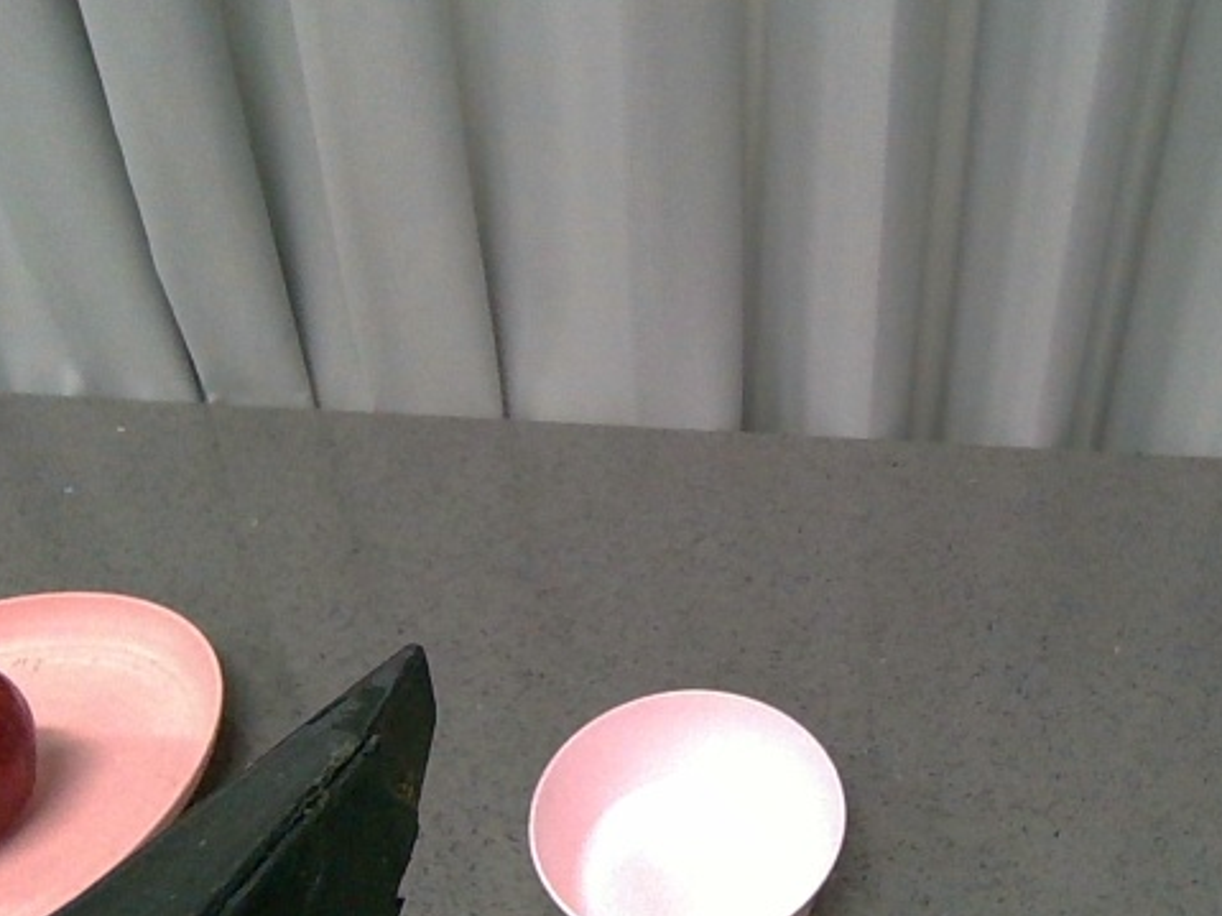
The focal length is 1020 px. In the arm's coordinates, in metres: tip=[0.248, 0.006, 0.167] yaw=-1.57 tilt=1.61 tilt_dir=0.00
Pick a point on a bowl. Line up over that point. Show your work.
Bowl: pixel (687, 835)
Going straight down, the gripper lands: below the picture
Offset right in the picture: about -0.037 m
Offset up in the picture: about 0.221 m
Picture right, in the arm's axes = (cos(yaw), sin(yaw)) = (cos(-1.57), sin(-1.57)) = (0.001, -1.000)
Picture up, in the arm's axes = (-sin(yaw), cos(yaw)) = (1.000, 0.001)
Move = offset right * picture right + offset up * picture up = -0.037 * (0.001, -1.000) + 0.221 * (1.000, 0.001) = (0.221, 0.037) m
Goal = tip + move = (0.248, 0.006) + (0.221, 0.037) = (0.469, 0.043) m
Length of the move = sqrt(0.221^2 + 0.037^2) = 0.224 m
Lined up to begin with (within 0.02 m)? 0.224 >= 0.02, so no
